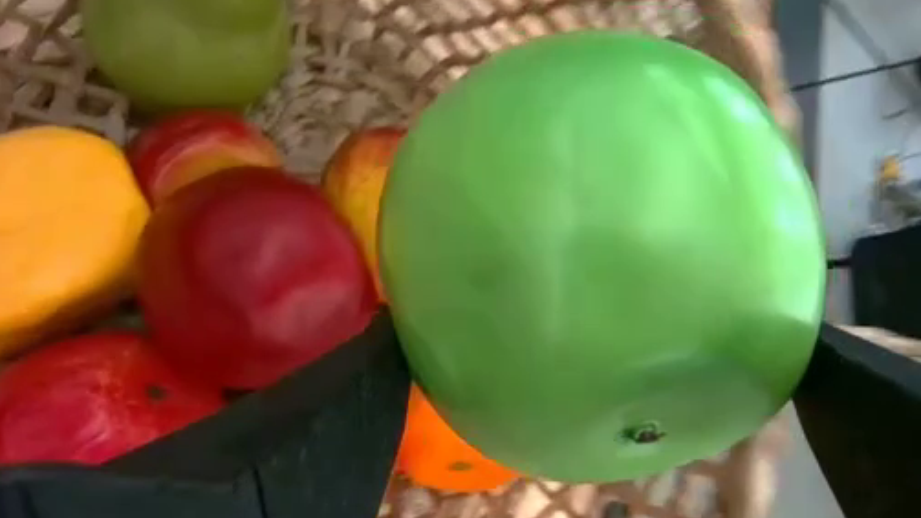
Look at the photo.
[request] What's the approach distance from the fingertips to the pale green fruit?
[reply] approximately 6 inches
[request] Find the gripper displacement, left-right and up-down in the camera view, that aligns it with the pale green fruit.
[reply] left 6 inches; up 2 inches
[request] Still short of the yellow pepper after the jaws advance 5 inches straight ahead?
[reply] no
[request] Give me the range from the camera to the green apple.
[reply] approximately 3 inches
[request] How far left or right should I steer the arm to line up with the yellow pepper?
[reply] left 7 inches
